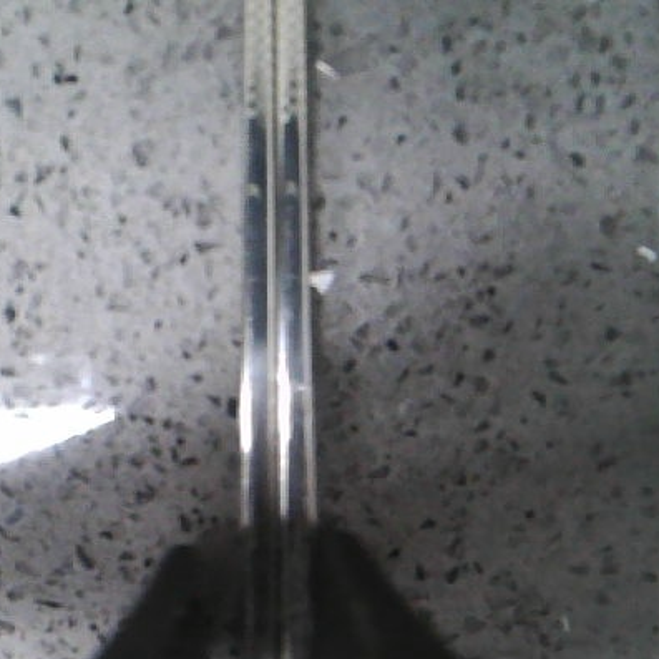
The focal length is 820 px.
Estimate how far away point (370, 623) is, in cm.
8.8
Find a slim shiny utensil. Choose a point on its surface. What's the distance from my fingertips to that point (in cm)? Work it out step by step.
Where the fingertips would meet: at (269, 603), depth ≈ 11.7 cm
Slim shiny utensil: at (278, 513), depth ≈ 12.1 cm
Forward = object depth − fingertip depth = 12.1 − 11.7 = 0.4 cm
Right of the fingertips ≈ 0.1 cm
Down from the fingertips ≈ -1.2 cm
Total distance = √(forward² + right² + down²) = √(0.4² + 0.1² + (-1.2)²) = 1.3 cm
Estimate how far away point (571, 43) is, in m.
0.109
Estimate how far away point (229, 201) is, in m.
0.113
